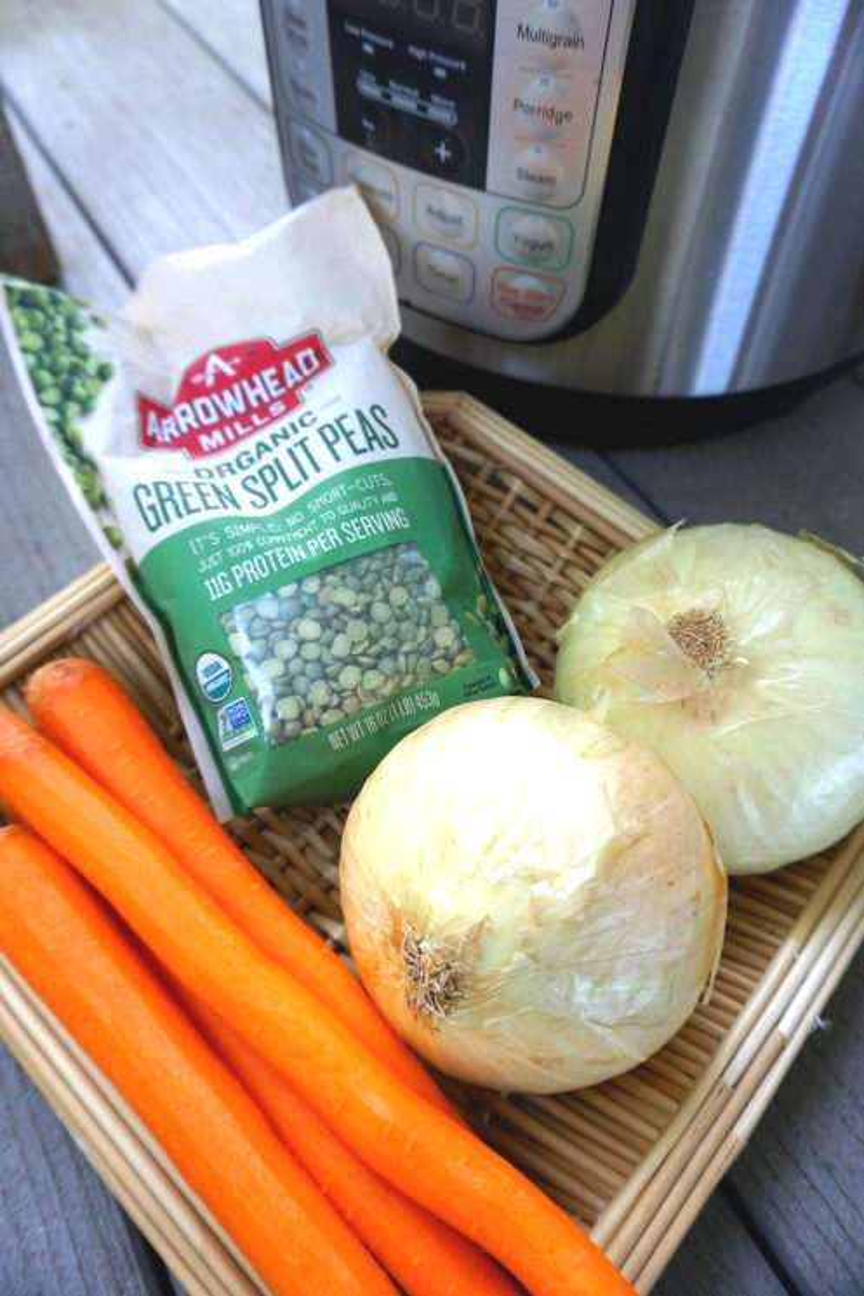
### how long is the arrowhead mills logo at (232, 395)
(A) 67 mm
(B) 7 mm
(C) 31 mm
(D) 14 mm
(A)

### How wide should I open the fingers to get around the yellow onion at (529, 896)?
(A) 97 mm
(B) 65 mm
(A)

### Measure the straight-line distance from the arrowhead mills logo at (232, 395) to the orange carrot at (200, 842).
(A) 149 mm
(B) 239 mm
(A)

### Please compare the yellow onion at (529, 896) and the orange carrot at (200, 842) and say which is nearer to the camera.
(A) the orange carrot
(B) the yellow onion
(B)

